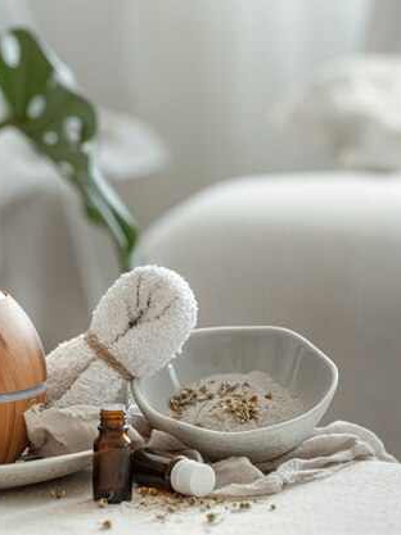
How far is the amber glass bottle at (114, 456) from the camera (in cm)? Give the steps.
Endpoints: (112, 408), (112, 504)
True span ≈ 6.3 cm
Apparent span = 504 − 408 = 96 px
Focal length ≈ 1990 px
Depth = focal length × true span / apparent span = 1990 × 6.3 / 96 = 130.6 cm
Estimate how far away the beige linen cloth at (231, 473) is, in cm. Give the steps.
Endpoints: (28, 438), (395, 461)
True span ≈ 25.3 cm
Apparent span = √((395 − 28)² + (461 − 438)²) = 368 px
Depth = focal length × true span / apparent span = 1990 × 25.3 / 368 = 136.8 cm
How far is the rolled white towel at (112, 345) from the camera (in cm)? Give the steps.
Endpoints: (173, 271), (49, 407)
True span ≈ 13.0 cm
Apparent span = √((173 − 49)² + (407 − 271)²) = 184 px
Depth = focal length × true span / apparent span = 1990 × 13.0 / 184 = 140.6 cm
